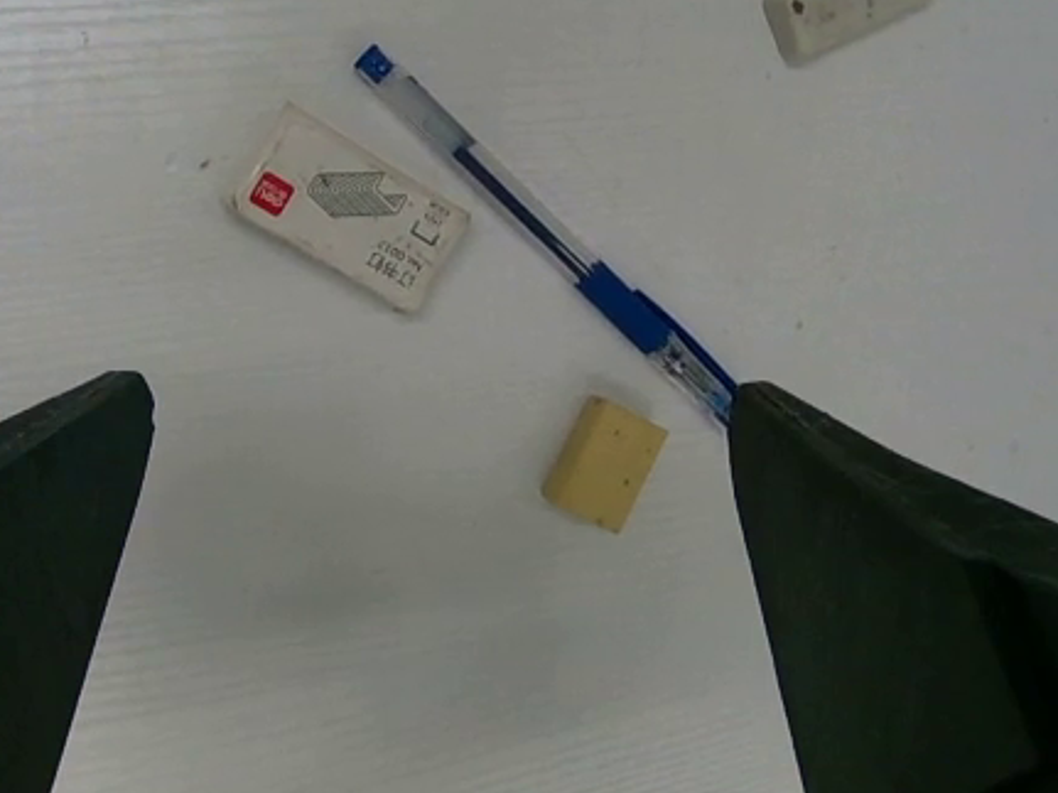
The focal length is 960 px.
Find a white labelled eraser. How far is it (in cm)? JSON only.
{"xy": [335, 200], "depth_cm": 23.4}
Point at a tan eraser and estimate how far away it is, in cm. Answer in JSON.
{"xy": [607, 457], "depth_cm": 26.3}
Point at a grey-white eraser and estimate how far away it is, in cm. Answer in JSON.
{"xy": [830, 8], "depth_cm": 27.1}
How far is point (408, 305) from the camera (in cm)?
24.2
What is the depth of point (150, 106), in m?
0.236
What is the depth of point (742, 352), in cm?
28.3
